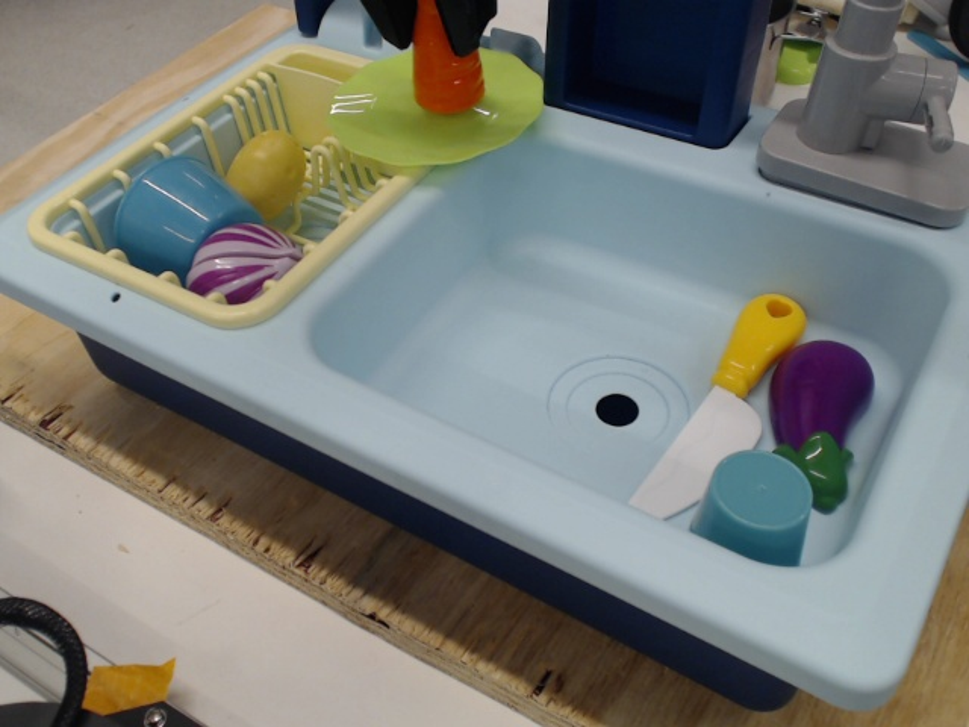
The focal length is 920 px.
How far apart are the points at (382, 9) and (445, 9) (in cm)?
3.1
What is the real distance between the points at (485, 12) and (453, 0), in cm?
3.4
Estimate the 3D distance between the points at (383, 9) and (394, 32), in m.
0.013
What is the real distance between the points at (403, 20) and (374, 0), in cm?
2.3
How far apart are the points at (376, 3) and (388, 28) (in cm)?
1.3
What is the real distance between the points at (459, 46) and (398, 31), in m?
0.031
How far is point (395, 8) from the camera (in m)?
0.385
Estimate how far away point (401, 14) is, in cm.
39.0
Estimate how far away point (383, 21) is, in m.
0.381
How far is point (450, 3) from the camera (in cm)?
35.7
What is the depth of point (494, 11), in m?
0.384
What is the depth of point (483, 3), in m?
0.382
